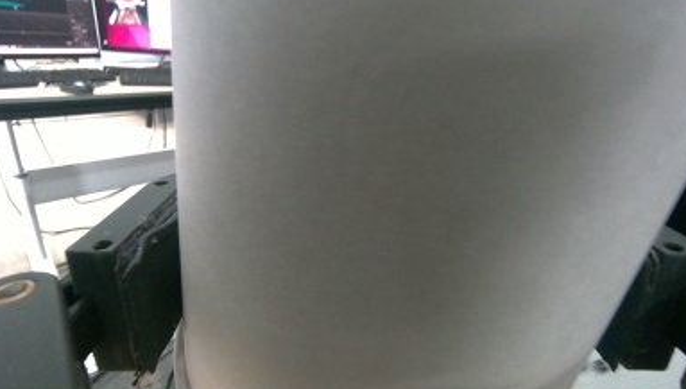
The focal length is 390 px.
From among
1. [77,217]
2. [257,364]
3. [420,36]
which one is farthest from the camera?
[77,217]

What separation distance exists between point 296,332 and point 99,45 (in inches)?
68.39

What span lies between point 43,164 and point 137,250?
1784 millimetres

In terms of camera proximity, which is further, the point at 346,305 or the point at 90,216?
the point at 90,216

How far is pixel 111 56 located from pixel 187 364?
1719 millimetres

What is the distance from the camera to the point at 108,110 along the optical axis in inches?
36.59

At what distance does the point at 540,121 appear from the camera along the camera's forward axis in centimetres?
4.3

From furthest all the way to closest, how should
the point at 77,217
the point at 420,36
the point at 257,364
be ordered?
the point at 77,217, the point at 257,364, the point at 420,36

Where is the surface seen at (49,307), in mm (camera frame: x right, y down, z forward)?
(-46, 18, 60)

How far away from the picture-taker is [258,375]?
0.205 feet

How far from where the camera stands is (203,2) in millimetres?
48

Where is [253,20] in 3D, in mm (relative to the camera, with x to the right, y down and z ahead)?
(-10, -20, 44)

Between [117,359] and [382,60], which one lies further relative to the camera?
[117,359]

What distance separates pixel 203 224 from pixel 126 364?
3.6 cm

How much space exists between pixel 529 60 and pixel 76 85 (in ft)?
4.57

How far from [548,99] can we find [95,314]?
0.08 m

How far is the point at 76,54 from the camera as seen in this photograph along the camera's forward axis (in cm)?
137.9

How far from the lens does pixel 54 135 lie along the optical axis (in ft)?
5.24

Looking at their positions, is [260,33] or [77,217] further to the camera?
[77,217]

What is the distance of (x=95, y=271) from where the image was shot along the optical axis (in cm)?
6.6

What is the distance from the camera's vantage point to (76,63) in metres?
1.39

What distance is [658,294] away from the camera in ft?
0.22

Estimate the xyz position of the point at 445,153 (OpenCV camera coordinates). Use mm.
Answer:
(12, -5, 45)
